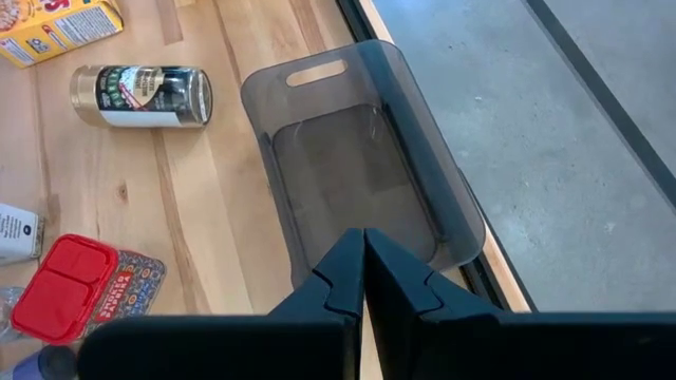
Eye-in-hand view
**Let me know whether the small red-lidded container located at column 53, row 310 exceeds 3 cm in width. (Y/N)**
Y

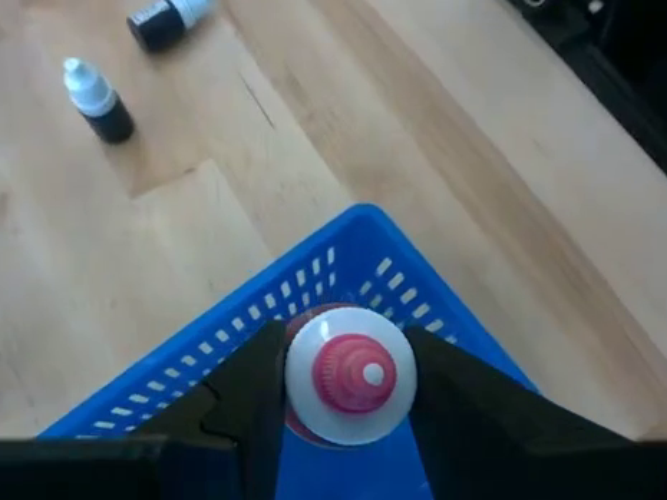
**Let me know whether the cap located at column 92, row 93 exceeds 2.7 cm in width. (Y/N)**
N

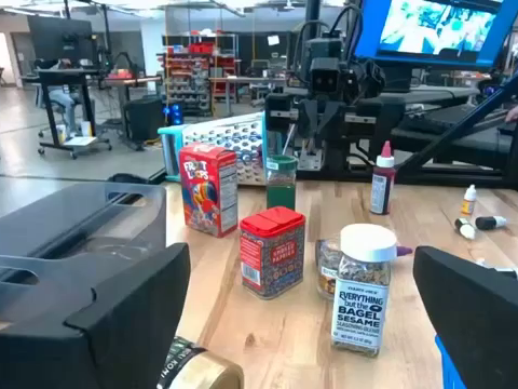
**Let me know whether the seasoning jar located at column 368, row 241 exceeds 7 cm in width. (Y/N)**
N

